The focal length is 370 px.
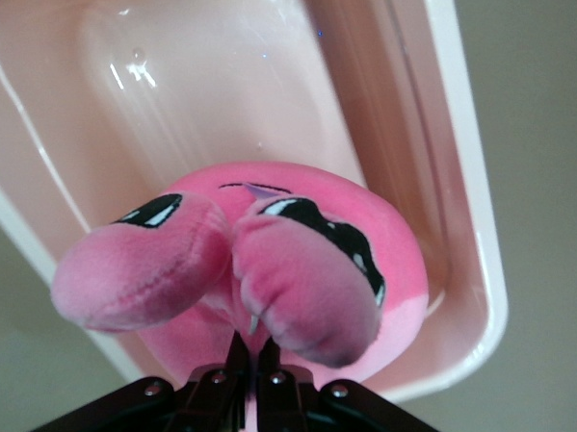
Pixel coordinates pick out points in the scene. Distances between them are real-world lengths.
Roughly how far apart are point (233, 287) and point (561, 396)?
0.531 m

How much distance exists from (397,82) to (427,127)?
38mm

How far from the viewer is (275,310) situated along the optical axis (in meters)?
0.109

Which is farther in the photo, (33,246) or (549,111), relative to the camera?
(549,111)

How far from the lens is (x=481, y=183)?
19.5cm

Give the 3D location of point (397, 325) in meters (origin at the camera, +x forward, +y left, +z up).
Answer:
(0.183, -0.053, -0.054)

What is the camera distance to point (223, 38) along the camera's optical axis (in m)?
0.279

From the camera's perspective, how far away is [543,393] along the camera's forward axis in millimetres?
462

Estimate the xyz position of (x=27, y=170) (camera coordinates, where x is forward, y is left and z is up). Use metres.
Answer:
(0.209, 0.149, 0.026)

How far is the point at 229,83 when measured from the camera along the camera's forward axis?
0.292m

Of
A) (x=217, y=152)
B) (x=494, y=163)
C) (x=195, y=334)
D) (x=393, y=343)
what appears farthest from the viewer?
(x=494, y=163)

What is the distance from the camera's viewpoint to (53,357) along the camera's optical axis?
0.406 m

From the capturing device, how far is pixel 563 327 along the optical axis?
42.0 centimetres

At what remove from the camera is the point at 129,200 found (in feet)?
0.949

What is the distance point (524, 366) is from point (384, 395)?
30.3 centimetres

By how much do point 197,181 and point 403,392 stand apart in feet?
0.618

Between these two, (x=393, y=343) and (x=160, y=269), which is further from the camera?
(x=393, y=343)

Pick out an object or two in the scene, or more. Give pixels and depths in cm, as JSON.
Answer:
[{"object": "tub", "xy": [457, 223], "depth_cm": 21.9}]
